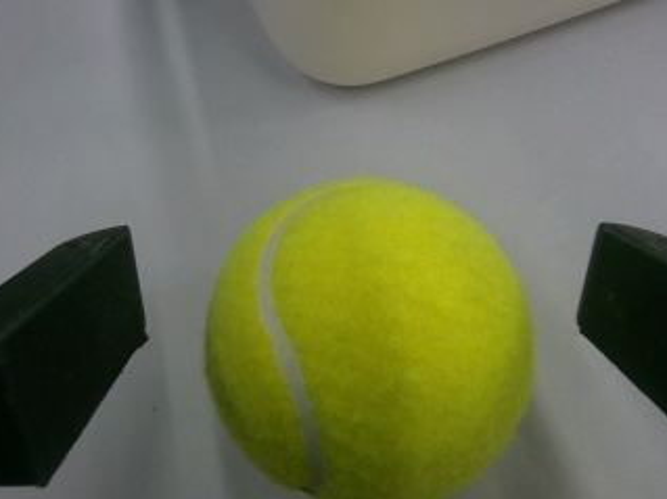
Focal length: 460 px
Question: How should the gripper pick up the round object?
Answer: Center the jaws on either side of it and close them gently until it is held firmly enough not to roll away.

Question: Taking 10 cm as the threshold, is pixel (141, 178) beyond it from the camera? (Y/N)
Answer: Y

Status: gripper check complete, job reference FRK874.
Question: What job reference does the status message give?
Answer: The job reference is FRK874.

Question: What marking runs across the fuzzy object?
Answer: A curved pale seam line

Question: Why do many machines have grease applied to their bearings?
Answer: Grease reduces friction and wear between the moving parts.

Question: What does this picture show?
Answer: A bright yellow-green tennis ball sits on a pale surface between two dark gripper fingers, with part of a cream-colored object behind it.

